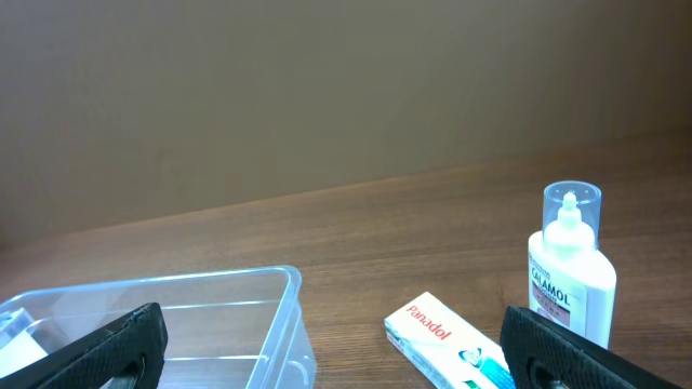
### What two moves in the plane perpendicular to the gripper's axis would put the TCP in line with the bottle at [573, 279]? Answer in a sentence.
To line the gripper up with the bottle at [573, 279] in its own frame, it should move 14.0 cm right and 6.4 cm down.

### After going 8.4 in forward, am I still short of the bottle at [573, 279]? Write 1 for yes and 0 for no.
0

